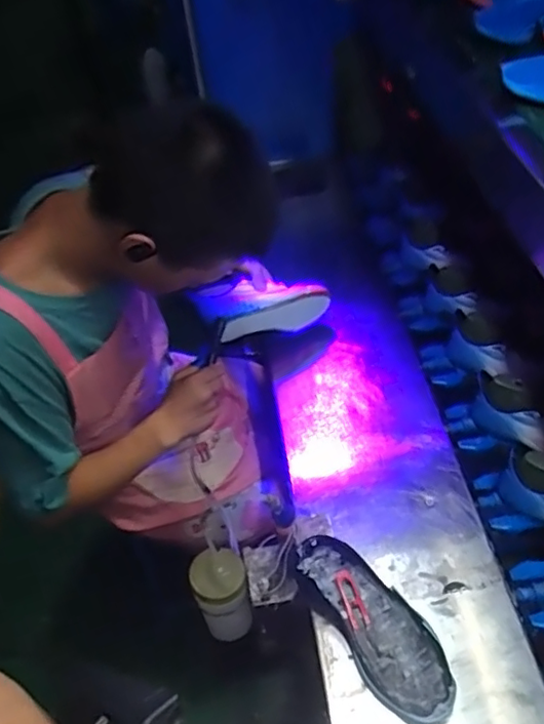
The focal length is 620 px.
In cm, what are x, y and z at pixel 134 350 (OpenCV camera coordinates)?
(-21.1, -1.5, 97.6)

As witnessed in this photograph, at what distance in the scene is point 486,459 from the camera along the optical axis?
0.892 meters

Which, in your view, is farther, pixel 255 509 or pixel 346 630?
pixel 255 509

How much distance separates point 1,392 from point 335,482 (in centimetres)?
45.2

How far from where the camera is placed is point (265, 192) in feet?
2.467

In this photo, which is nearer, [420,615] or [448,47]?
[420,615]

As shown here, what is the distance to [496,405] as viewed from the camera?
0.901m

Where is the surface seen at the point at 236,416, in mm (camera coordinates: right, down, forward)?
(-66, 106, 1162)

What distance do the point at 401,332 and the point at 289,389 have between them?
0.726 feet

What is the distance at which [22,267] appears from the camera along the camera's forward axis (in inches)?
31.78

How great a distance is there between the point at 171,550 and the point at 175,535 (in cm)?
61.8

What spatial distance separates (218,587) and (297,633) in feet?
0.504

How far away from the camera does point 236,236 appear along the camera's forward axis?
764mm

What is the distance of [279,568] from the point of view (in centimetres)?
79.7

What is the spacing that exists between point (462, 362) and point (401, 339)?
10.7 cm

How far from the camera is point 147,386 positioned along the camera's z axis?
40.74 inches

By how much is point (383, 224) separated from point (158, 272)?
674 mm

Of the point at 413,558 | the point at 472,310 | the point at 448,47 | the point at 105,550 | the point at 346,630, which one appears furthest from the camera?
the point at 105,550

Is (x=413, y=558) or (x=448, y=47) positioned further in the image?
(x=448, y=47)

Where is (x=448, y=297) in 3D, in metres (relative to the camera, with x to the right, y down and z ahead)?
(0.315, -0.112, 1.108)

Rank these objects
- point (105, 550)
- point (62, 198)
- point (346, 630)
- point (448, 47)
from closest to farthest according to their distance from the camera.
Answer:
point (346, 630)
point (62, 198)
point (448, 47)
point (105, 550)

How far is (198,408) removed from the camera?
85.1cm

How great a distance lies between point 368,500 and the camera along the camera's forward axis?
83.1 centimetres
